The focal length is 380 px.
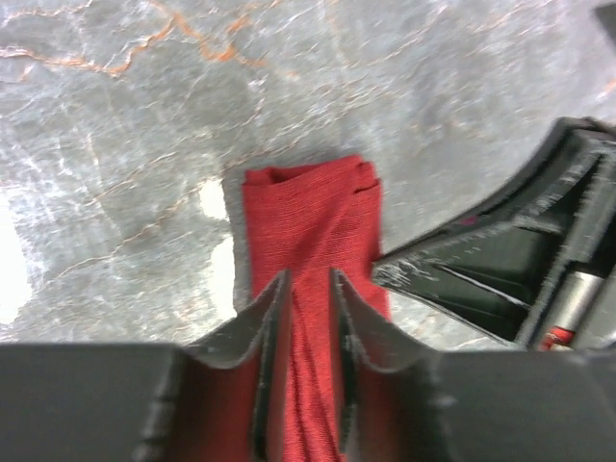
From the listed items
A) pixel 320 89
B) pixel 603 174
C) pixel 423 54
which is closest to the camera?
pixel 603 174

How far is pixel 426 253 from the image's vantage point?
0.187m

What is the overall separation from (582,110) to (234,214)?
34.6 centimetres

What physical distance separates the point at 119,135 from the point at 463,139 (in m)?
0.224

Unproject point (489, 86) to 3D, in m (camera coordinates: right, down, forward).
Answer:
(0.131, -0.109, 0.278)

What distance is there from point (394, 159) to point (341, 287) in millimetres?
141

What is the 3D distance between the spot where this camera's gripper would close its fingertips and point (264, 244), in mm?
51

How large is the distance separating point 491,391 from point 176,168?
0.564 ft

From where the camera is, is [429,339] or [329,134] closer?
[329,134]

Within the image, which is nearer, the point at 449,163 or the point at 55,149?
the point at 55,149

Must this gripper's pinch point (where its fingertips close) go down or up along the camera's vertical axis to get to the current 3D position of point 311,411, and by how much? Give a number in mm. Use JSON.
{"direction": "down", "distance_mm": 84}

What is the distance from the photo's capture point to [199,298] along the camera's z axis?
19.4 cm

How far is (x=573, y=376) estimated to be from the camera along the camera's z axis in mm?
32

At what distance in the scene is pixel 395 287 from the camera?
204 mm

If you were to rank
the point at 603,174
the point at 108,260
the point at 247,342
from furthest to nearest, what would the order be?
the point at 108,260 → the point at 603,174 → the point at 247,342

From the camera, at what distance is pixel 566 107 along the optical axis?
0.335 meters

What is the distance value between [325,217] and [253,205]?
1.50 inches

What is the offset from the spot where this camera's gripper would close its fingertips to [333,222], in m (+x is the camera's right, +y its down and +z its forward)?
(0.012, -0.024, 0.051)

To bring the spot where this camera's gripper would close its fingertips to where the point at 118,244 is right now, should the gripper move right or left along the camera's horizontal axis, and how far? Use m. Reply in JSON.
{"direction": "left", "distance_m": 0.087}

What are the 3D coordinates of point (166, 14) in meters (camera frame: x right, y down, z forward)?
(-0.065, -0.096, 0.165)

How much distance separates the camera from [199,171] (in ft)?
0.602

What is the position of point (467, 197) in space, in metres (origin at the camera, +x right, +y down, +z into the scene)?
(0.117, -0.026, 0.286)

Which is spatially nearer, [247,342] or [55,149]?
[247,342]

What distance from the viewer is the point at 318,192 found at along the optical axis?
0.196 meters

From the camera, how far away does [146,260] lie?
178 mm

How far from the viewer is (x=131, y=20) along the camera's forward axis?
0.159 m

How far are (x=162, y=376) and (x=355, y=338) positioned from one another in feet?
0.190
